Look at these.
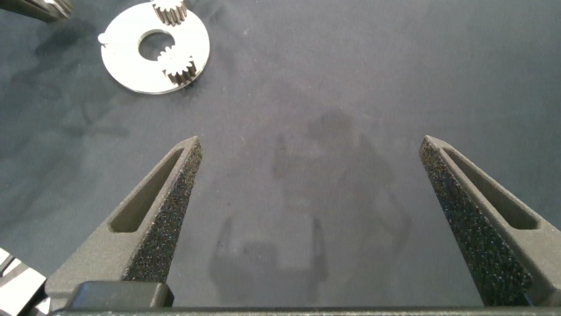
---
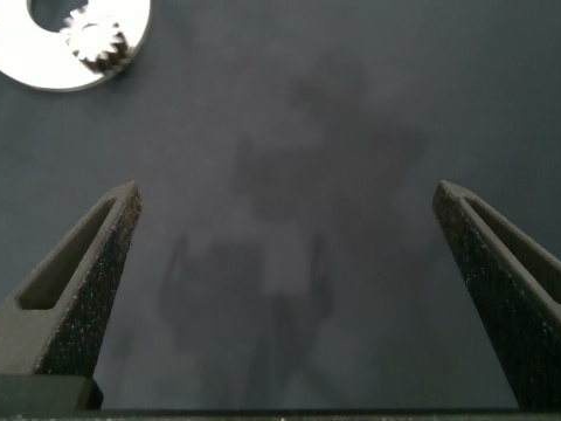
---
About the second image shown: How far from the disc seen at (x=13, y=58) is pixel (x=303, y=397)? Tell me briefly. Just about 34.5 cm.
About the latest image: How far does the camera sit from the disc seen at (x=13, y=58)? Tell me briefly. 27.9 cm or so.
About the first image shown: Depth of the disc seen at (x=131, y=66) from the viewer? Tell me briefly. 36.7 cm or so.
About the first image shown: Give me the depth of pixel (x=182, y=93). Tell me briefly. The depth is 37.1 cm.
